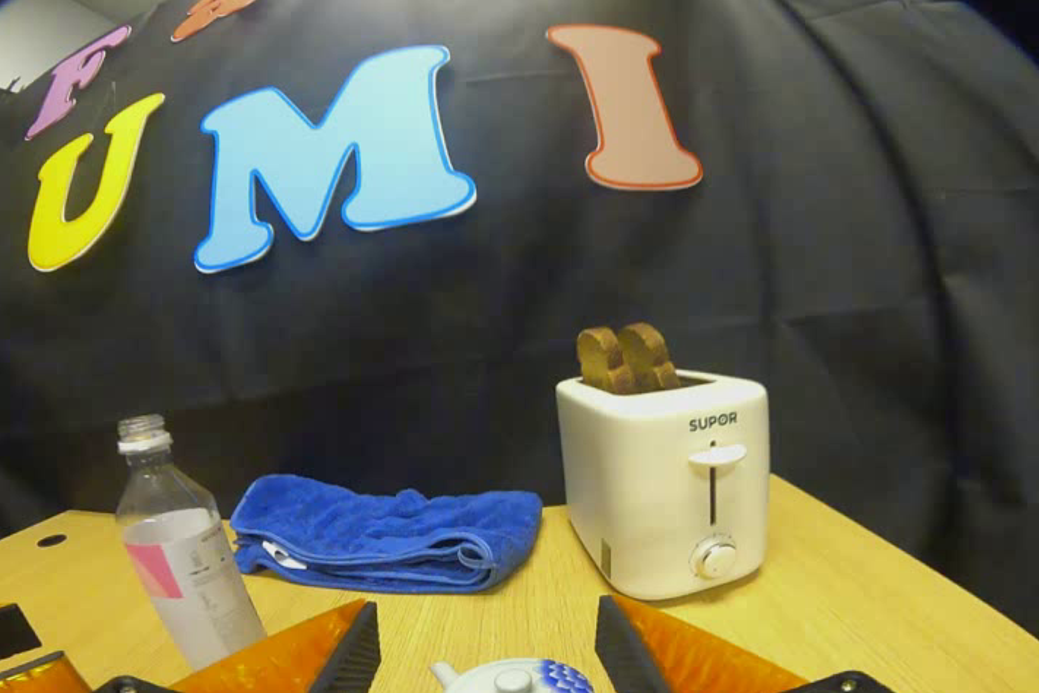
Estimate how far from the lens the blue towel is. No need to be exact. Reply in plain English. About 460 millimeters from the camera.
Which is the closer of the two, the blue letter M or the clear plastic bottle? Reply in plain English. The clear plastic bottle is nearer the lens.
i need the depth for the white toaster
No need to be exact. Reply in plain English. The depth is 277 millimeters.
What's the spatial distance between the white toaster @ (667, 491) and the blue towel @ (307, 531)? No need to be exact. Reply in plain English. 366 millimeters or so.
